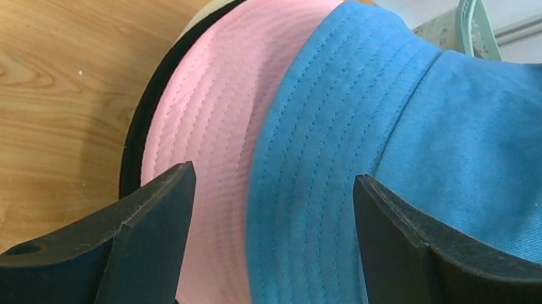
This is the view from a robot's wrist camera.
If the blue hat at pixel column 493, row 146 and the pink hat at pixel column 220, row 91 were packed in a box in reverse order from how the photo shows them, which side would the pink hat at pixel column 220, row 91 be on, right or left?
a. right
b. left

a

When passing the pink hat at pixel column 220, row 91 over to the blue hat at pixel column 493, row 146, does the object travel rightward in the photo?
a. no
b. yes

b

